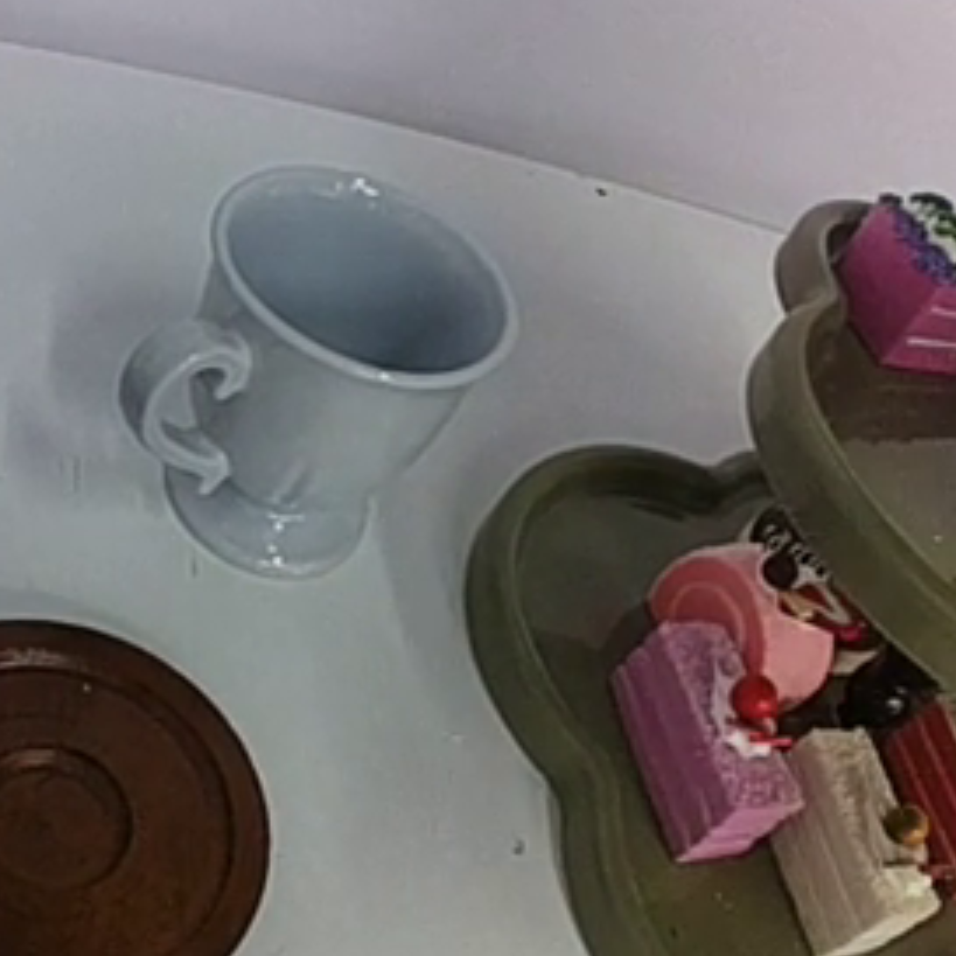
Measured against the pale mug at <222, 411>, does the brown saucer at <43, 810> sit left or right in the frame? left
Toward the pale mug at <222, 411> in the image: is the brown saucer at <43, 810> moved up or down? up
Is a finger opening of 10 cm wide enough for the pale mug at <222, 411>? Yes or no? yes
